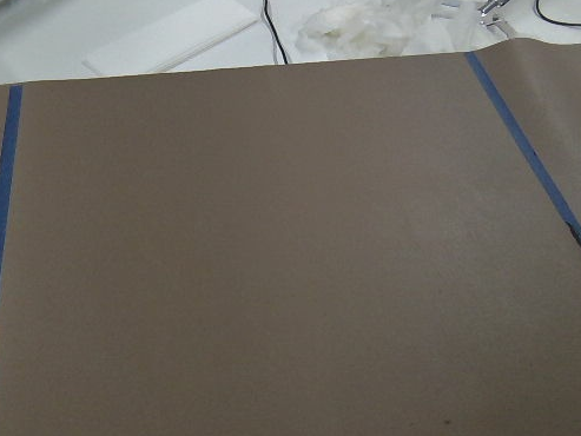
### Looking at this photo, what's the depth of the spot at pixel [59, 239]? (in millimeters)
Around 364 millimeters.

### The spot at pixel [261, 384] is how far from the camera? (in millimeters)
Around 318 millimeters.

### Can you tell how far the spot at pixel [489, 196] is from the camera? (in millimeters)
Around 418 millimeters.

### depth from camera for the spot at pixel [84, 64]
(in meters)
Around 0.625 meters.

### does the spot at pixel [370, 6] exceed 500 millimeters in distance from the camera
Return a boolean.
True

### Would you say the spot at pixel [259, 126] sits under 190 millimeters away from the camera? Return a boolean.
False

